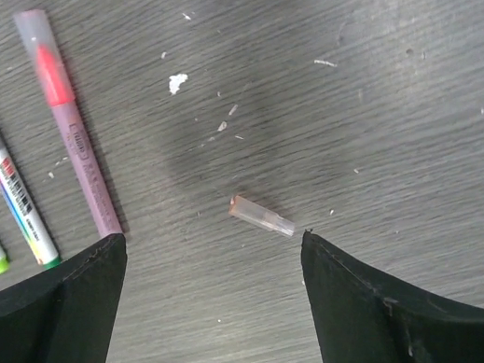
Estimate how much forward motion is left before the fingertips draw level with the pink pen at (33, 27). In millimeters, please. 69 millimeters along the approach axis.
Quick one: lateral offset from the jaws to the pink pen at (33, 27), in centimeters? Roughly 7.4 centimeters left for the pink pen at (33, 27).
